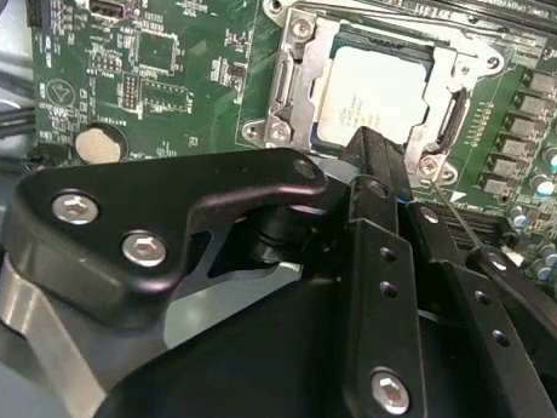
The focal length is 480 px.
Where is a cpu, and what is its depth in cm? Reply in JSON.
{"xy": [372, 93], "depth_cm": 20.4}
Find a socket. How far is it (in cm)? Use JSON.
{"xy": [296, 39], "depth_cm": 19.5}
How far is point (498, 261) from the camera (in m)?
0.119
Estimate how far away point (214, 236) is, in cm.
9.4
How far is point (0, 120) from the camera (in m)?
0.226
